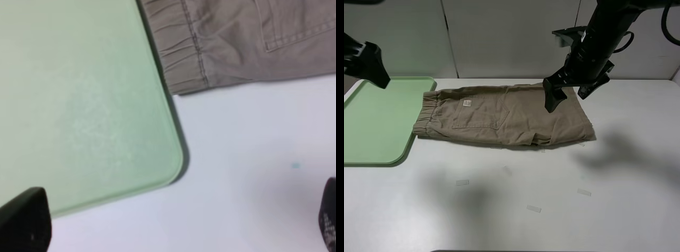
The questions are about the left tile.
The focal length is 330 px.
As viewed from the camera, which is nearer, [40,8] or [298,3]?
[298,3]

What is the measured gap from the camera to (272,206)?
365 mm

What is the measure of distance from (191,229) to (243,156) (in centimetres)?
10.2

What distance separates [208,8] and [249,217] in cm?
23.2

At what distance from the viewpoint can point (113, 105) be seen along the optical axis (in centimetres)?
38.6

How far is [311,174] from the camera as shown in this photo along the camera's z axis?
36.0cm

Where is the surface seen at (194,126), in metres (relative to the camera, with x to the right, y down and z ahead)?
(0.030, 0.001, 0.377)

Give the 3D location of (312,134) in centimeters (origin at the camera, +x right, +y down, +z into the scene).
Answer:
(15.8, 0.9, 36.1)

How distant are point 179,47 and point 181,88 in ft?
0.14

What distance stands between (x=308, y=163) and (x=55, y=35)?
1.069 ft

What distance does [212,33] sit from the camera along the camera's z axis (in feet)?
1.15

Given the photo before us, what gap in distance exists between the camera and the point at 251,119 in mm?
369

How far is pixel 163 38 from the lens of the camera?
14.21 inches

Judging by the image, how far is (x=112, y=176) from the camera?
1.262ft

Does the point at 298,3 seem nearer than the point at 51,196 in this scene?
Yes

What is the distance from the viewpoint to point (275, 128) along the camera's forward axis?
1.200 ft

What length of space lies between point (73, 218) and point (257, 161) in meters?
0.23

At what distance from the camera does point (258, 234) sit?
0.37m

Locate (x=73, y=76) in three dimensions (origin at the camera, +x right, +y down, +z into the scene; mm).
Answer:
(-113, -59, 392)

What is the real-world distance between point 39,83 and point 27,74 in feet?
0.06
